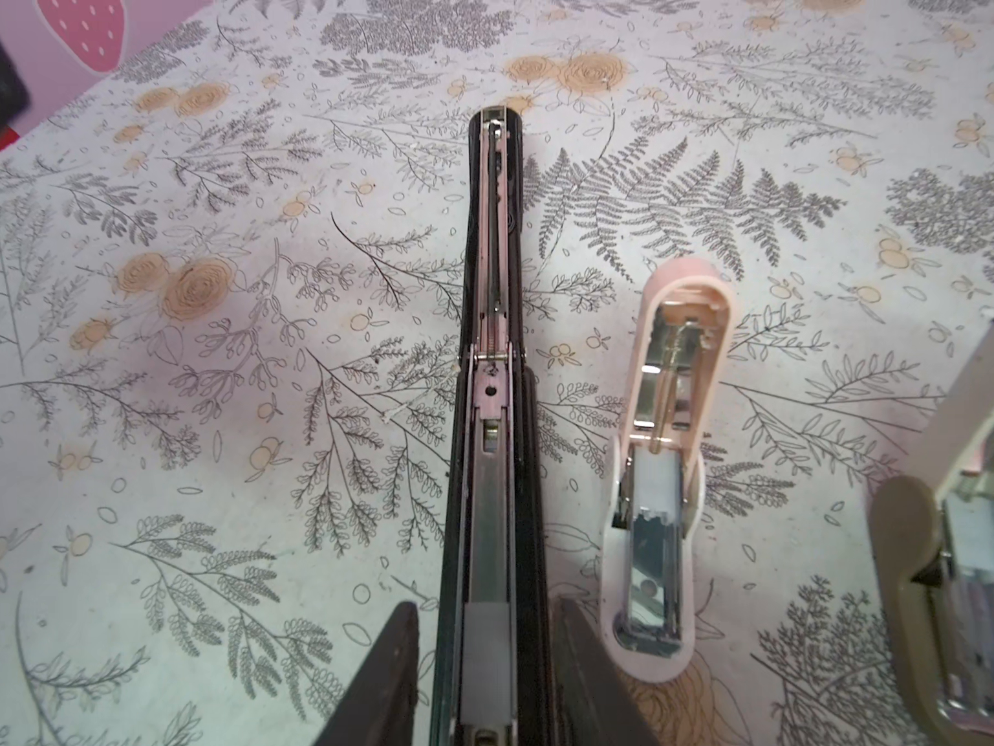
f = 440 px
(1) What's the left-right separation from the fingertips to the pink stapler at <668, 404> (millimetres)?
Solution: 56 millimetres right
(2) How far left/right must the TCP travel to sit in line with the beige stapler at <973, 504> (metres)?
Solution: 0.13 metres right
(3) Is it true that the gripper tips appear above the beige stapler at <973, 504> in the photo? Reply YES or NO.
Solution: NO
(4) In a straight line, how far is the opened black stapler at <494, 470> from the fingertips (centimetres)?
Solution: 5 centimetres
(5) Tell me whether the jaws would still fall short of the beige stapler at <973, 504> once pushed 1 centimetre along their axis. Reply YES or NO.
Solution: YES
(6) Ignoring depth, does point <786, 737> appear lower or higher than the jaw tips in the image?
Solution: lower
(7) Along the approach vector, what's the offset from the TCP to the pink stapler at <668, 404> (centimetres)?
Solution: 5 centimetres
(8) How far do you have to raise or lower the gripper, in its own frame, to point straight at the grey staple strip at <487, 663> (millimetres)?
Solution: 23 millimetres down
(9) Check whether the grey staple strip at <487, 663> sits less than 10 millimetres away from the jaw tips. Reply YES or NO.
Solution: NO
